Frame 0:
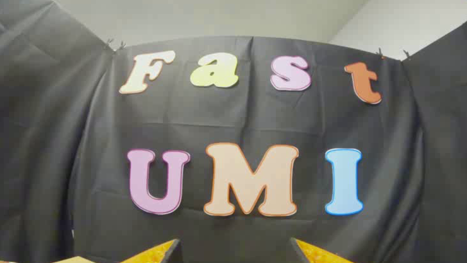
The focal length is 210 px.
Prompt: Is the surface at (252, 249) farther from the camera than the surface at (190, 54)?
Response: No

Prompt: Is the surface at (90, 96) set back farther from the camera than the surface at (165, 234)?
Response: Yes

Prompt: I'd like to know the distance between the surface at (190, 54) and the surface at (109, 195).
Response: 82.2 centimetres

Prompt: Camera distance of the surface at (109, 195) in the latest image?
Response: 74.9 centimetres

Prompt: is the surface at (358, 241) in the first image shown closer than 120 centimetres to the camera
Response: Yes

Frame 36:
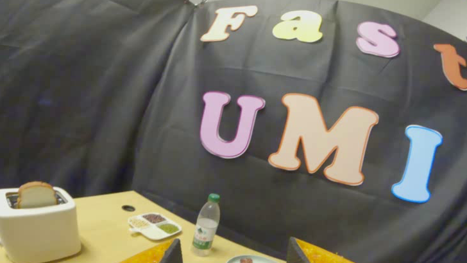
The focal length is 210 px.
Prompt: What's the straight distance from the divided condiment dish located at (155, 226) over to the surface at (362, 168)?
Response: 72.1 centimetres

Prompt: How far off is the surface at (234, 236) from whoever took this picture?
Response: 74.1 centimetres

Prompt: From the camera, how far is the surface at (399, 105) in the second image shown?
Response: 52.7 centimetres

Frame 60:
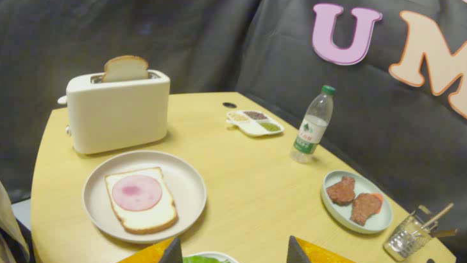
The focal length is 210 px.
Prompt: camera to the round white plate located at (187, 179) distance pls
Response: 36.0 centimetres

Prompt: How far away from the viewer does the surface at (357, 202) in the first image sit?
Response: 63.2 centimetres

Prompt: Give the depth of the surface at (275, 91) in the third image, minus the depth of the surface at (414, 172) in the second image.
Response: 41.6 centimetres

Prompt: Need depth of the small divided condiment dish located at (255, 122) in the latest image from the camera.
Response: 64.6 centimetres

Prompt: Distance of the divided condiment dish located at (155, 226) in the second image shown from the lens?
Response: 60.9 centimetres

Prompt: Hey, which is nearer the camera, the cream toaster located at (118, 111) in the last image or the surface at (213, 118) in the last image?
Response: The cream toaster located at (118, 111) in the last image

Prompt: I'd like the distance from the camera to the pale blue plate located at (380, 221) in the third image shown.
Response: 33.1 centimetres

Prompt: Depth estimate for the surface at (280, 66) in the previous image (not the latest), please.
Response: 74.0 centimetres

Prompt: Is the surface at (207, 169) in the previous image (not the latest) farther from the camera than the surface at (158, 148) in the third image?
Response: Yes

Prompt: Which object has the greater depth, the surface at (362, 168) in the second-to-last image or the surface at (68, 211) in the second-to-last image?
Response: The surface at (362, 168) in the second-to-last image

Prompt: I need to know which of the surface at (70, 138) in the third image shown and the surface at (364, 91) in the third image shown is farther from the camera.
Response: The surface at (364, 91) in the third image shown

